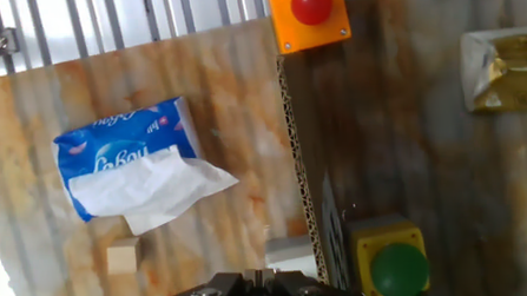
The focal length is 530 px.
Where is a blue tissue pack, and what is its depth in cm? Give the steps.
Location: (127, 136)
Opposite edges: (64, 182), (192, 130)
Apparent span = sqrt((192 - 64)^2 + (182 - 130)^2) = 138 px
Actual span ≈ 14.1 cm
Depth = focal length * actual span / apparent span = 530 * 14.1 / 138 = 54.2 cm
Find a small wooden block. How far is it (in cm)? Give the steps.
Location: (122, 256)
Opposite edges: (123, 239), (123, 273)
Apparent span = 273 - 239 = 34 px
Actual span ≈ 3.5 cm
Depth = focal length * actual span / apparent span = 530 * 3.5 / 34 = 54.6 cm
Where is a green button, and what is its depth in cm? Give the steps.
Location: (400, 268)
Opposite edges: (379, 251), (420, 292)
Apparent span = sqrt((420 - 379)^2 + (292 - 251)^2) = 58 px
Actual span ≈ 5.9 cm
Depth = focal length * actual span / apparent span = 530 * 5.9 / 58 = 53.9 cm
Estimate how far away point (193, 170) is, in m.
0.551
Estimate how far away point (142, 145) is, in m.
0.547
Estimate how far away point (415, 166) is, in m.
0.625
